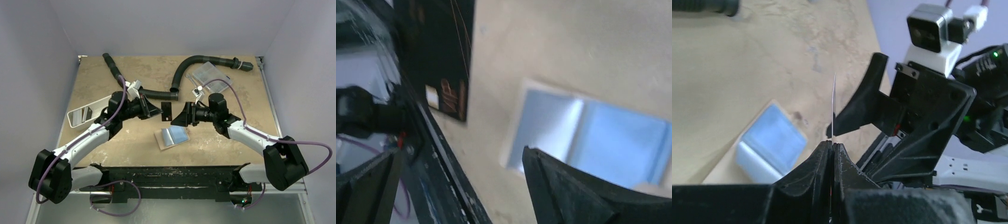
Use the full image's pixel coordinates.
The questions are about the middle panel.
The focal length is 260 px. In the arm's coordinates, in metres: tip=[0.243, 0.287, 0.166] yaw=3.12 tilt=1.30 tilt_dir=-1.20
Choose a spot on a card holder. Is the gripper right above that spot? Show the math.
Card holder: at (613, 137)
Where the gripper would land: (591, 149)
Error right in the image ≈ 0.021 m
Error up in the image ≈ 0.008 m
Image right, in the arm's axes = (cos(yaw), sin(yaw)) = (cos(3.12), sin(3.12)) = (-1.000, 0.022)
Image up, in the arm's axes = (-sin(yaw), cos(yaw)) = (-0.022, -1.000)
Move = error right * image right + error up * image up = 0.021 * (-1.000, 0.022) + 0.008 * (-0.022, -1.000) = (-0.021, -0.008) m
Target = tip + move = (0.243, 0.287) + (-0.021, -0.008) = (0.222, 0.279) m
Length of the move = sqrt((-0.021)^2 + (-0.008)^2) = 0.022 m
Lined up (within 0.02 m)? 0.022 >= 0.02, so no
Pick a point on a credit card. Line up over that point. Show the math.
Credit card: at (438, 35)
Where the gripper would land: (591, 149)
Error right in the image ≈ 0.001 m
Error up in the image ≈ 0.059 m
Image right, in the arm's axes = (cos(yaw), sin(yaw)) = (cos(3.12), sin(3.12)) = (-1.000, 0.022)
Image up, in the arm's axes = (-sin(yaw), cos(yaw)) = (-0.022, -1.000)
Move = error right * image right + error up * image up = 0.001 * (-1.000, 0.022) + 0.059 * (-0.022, -1.000) = (-0.002, -0.059) m
Target = tip + move = (0.243, 0.287) + (-0.002, -0.059) = (0.241, 0.228) m
Length of the move = sqrt((-0.002)^2 + (-0.059)^2) = 0.059 m
Lined up before the move (within 0.02 m)? 0.059 >= 0.02, so no
